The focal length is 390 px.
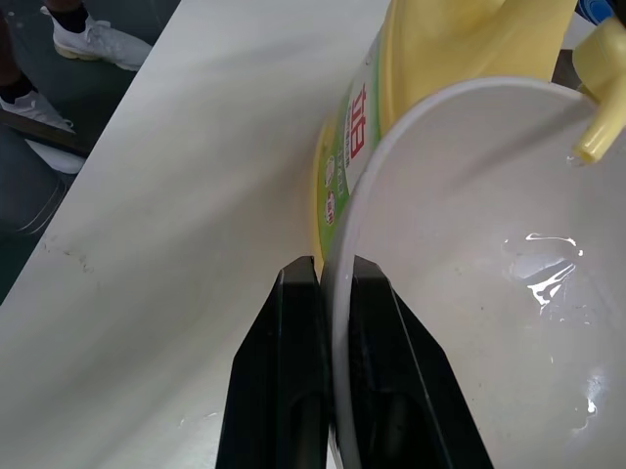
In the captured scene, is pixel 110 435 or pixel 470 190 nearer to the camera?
pixel 470 190

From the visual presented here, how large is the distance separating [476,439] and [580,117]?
0.340 feet

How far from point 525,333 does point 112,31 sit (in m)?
1.409

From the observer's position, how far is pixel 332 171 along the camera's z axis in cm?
22.3

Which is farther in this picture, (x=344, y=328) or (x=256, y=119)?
(x=256, y=119)

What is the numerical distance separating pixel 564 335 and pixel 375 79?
12.5cm

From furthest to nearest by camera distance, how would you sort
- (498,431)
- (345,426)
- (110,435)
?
(110,435), (498,431), (345,426)

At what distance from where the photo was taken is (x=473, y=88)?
94mm

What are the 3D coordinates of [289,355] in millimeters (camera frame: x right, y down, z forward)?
(-3, 19, 61)

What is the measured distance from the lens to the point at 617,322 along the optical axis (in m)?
0.139

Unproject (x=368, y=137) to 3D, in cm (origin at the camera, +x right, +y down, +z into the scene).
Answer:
(2.4, -3.9, 15.7)

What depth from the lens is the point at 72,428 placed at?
0.180m

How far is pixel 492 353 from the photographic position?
135 mm

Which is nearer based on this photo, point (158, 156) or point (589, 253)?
point (589, 253)

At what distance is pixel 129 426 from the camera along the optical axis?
18.6cm

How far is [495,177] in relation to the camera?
13.2 centimetres

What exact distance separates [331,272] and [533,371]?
10.4 cm

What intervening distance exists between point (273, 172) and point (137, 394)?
16.1 centimetres

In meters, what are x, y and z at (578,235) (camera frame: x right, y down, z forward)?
(0.102, 0.001, 0.143)

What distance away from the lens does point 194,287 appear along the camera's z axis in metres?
0.226

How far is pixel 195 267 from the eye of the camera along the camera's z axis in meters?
0.232

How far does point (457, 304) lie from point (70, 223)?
21.1 centimetres

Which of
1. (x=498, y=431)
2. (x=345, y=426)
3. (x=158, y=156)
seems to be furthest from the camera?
(x=158, y=156)
